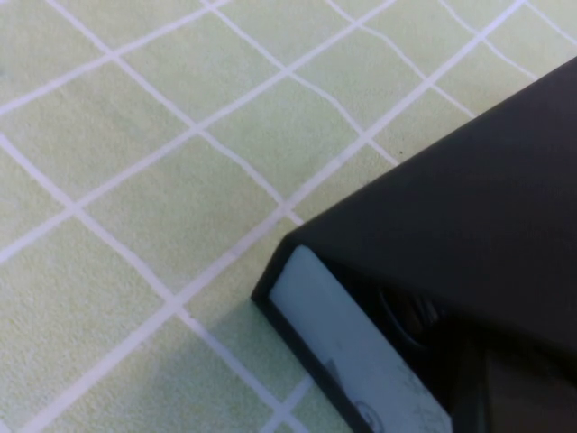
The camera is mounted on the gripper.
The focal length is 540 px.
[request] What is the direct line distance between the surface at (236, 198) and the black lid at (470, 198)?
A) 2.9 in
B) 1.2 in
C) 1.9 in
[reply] A
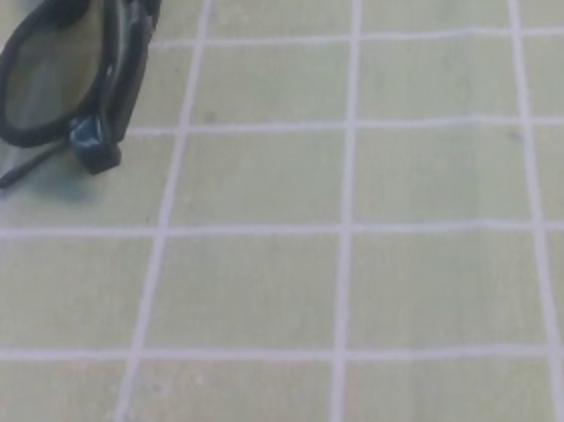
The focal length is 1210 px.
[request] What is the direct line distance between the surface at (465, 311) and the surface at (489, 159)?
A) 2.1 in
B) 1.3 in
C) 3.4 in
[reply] A
